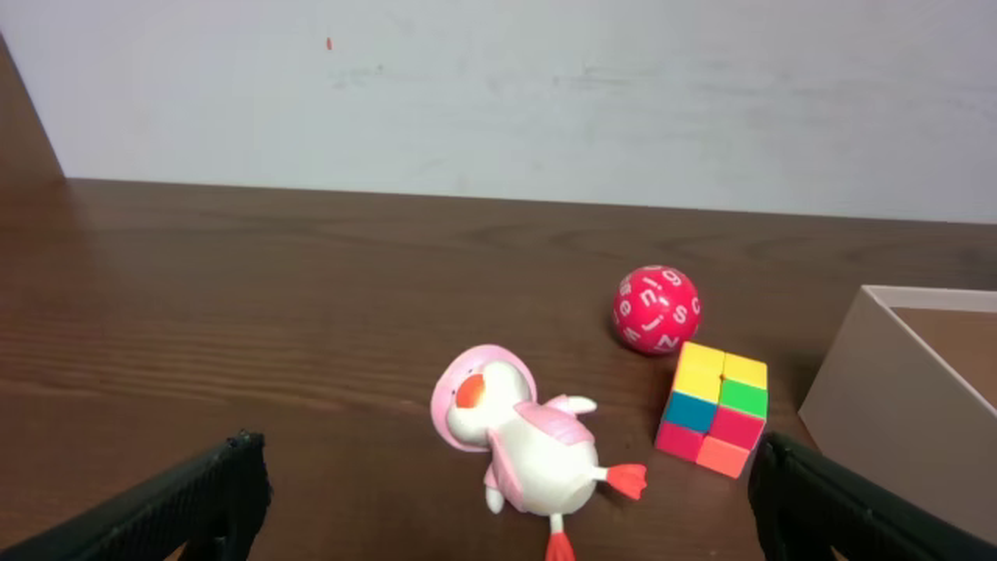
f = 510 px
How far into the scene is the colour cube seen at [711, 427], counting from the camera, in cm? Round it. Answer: 28
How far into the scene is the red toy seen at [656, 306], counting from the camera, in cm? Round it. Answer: 34
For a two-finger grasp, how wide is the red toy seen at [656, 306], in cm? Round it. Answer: 6
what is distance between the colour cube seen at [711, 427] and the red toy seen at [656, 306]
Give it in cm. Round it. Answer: 9
